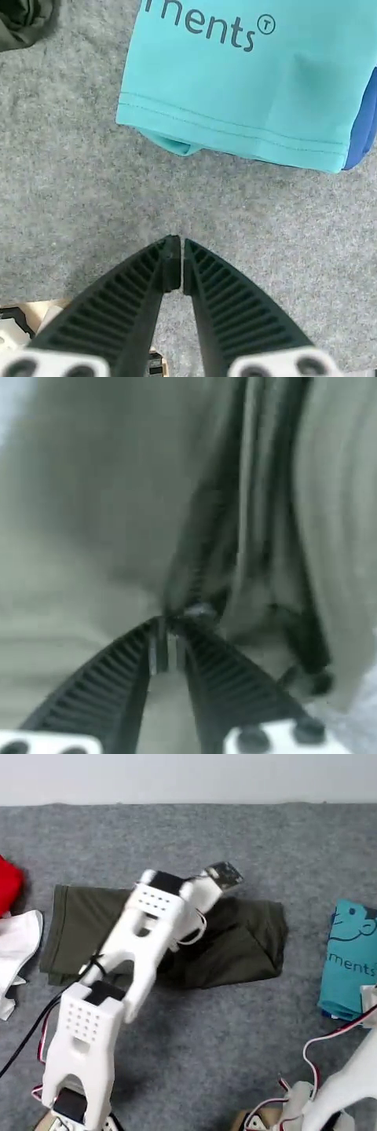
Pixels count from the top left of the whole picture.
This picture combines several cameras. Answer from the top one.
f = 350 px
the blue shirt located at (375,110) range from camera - 22.5 centimetres.
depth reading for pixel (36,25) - 22.4 centimetres.
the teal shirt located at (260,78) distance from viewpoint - 21.0 centimetres.
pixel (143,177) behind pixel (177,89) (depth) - 5.0 centimetres.
